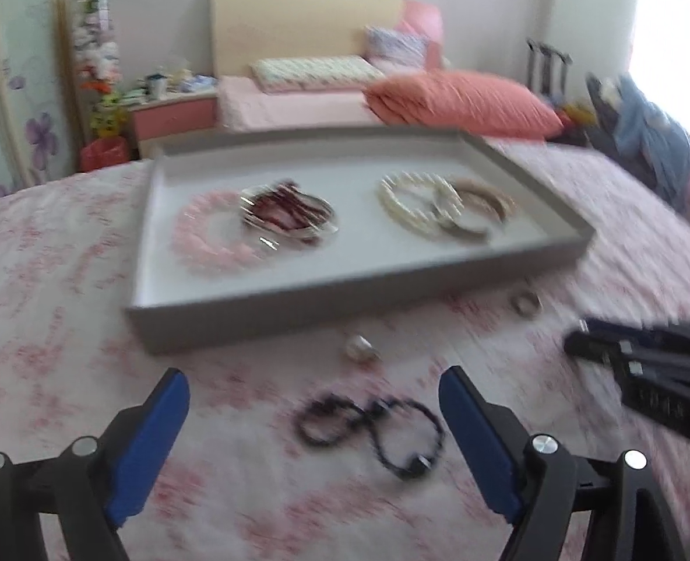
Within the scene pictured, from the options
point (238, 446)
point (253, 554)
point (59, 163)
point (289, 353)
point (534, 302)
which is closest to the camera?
point (253, 554)

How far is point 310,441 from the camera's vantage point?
0.459 feet

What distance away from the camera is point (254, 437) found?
138mm

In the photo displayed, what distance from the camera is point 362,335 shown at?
18.6 centimetres

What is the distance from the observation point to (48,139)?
1172mm

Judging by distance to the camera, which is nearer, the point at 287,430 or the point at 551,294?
the point at 287,430

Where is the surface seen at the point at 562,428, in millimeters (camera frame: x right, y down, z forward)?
(115, 76, 150)

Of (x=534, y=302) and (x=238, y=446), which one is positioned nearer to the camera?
(x=238, y=446)

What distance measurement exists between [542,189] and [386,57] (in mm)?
2024

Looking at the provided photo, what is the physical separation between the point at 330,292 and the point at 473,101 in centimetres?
122.3

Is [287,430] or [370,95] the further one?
[370,95]

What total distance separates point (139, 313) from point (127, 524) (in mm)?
93

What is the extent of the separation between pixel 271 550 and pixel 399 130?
36.6cm

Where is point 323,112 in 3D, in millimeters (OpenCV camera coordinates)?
(-78, -688, 1357)

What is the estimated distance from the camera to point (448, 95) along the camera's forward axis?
1084mm

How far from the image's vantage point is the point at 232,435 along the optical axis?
13.7 centimetres

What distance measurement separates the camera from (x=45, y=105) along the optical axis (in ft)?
3.624

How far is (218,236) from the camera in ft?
0.753

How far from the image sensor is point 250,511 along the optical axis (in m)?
0.114

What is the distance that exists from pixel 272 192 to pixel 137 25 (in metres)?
2.064

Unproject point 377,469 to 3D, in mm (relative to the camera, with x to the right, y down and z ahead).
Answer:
(15, 78, 134)

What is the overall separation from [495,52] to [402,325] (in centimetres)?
304.2

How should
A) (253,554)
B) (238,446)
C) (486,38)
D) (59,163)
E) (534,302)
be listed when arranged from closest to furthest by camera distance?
(253,554) → (238,446) → (534,302) → (59,163) → (486,38)
